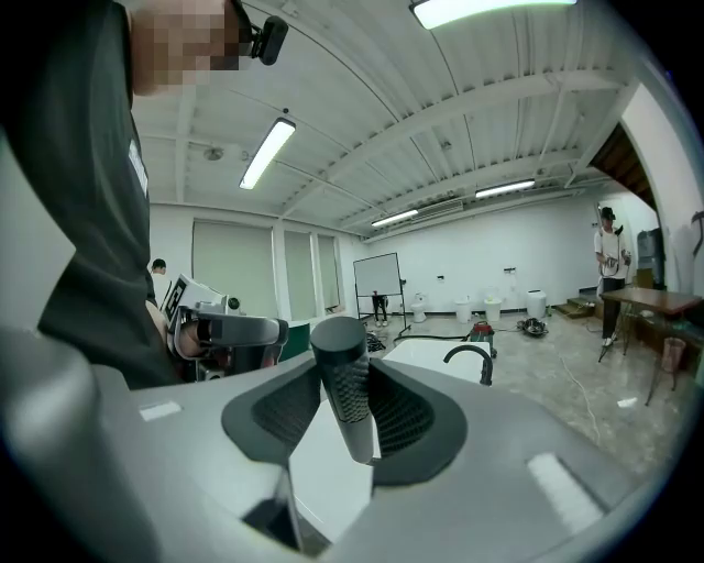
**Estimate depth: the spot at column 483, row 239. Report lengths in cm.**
356.5 cm.

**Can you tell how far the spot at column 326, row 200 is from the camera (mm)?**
3375 mm.

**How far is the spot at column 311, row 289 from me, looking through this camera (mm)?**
4230 mm.

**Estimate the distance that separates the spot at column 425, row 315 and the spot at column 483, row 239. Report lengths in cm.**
267.1 cm.

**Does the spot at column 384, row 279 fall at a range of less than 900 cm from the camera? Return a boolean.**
True

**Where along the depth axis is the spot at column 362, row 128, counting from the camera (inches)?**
62.8 in.

